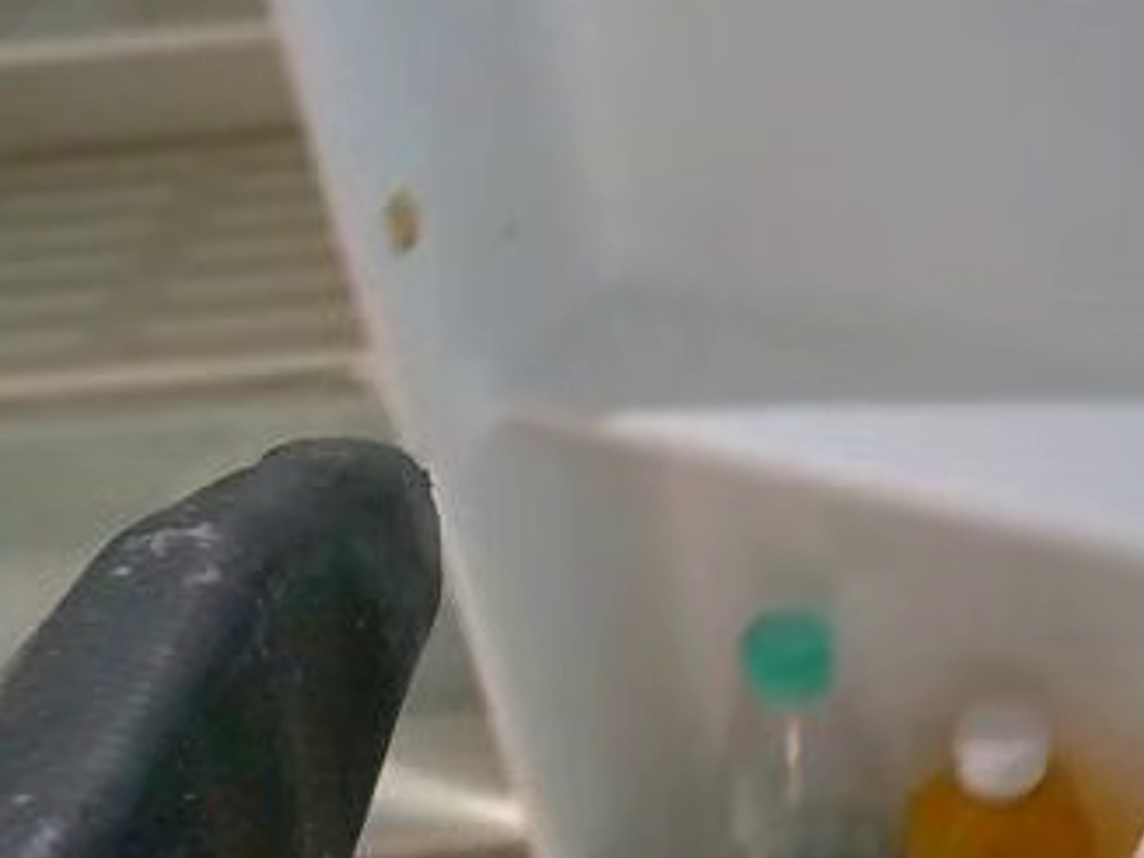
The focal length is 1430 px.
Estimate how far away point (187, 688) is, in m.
0.065
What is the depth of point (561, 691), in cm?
48.0
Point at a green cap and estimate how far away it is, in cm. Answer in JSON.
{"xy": [785, 642], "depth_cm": 48.1}
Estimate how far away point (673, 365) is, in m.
0.396
